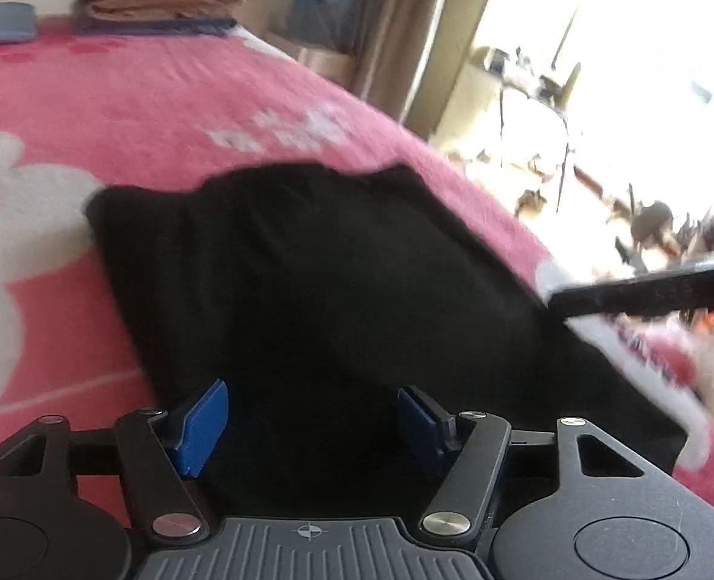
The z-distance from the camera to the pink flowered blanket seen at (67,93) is 11.9in.
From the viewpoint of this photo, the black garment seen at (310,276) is 8.0in away.
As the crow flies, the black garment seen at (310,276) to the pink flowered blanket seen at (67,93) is 11.5in.
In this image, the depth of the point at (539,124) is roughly 68.3in.
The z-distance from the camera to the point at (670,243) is 59.0in.
